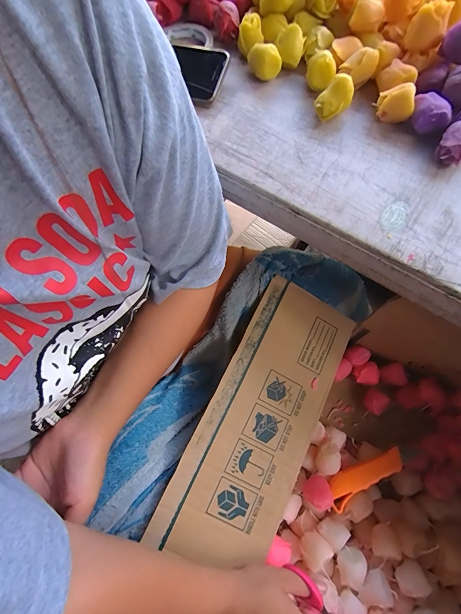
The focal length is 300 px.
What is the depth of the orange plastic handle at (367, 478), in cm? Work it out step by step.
Edge pixels: (332, 497), (399, 449)
True size ≈ 12.4 cm
Apparent size = √((399 − 332)² + (497 − 449)²) = 82 px
Depth = focal length × true size ÷ apparent size = 300 × 12.4 ÷ 82 = 45.4 cm
